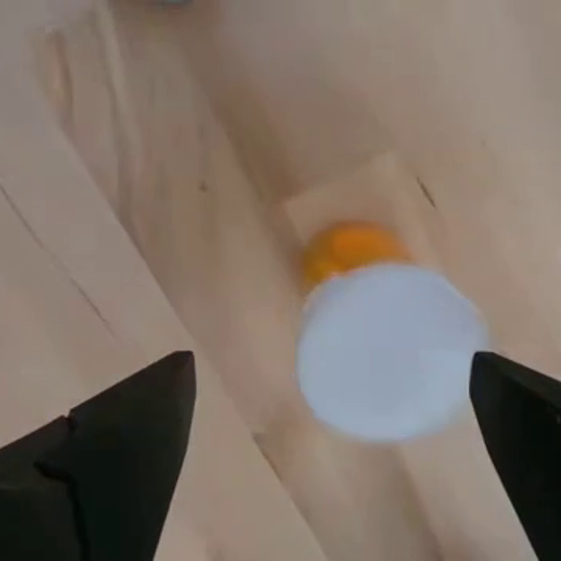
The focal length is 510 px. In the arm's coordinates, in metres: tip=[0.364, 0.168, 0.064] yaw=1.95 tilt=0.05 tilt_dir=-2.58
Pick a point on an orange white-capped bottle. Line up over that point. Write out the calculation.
Orange white-capped bottle: pixel (393, 328)
Going straight down, the gripper lands at: (337, 361)
Offset right in the image ≈ 0.013 m
Offset up in the image ≈ 0.008 m
Image right, in the arm's axes = (cos(yaw), sin(yaw)) = (cos(1.95), sin(1.95)) = (-0.370, 0.929)
Image up, in the arm's axes = (-sin(yaw), cos(yaw)) = (-0.929, -0.370)
Move = offset right * image right + offset up * image up = 0.013 * (-0.370, 0.929) + 0.008 * (-0.929, -0.370) = (-0.012, 0.009) m
Target = tip + move = (0.364, 0.168) + (-0.012, 0.009) = (0.352, 0.177) m
Length of the move = sqrt((-0.012)^2 + 0.009^2) = 0.015 m
Lined up to begin with (within 0.02 m)? 0.015 < 0.02, so yes
